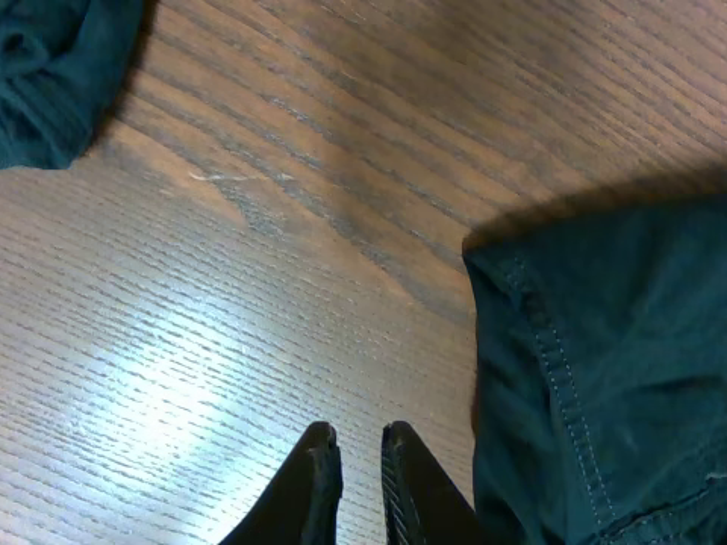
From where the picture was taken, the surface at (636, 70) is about 0.197 m away.
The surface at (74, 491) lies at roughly 0.200 m from the camera.
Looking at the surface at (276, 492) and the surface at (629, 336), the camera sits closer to the surface at (276, 492).
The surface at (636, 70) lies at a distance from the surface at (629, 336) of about 0.107 m.
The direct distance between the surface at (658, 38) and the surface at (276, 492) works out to 0.221 m.
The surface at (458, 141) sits 0.194 m from the camera.
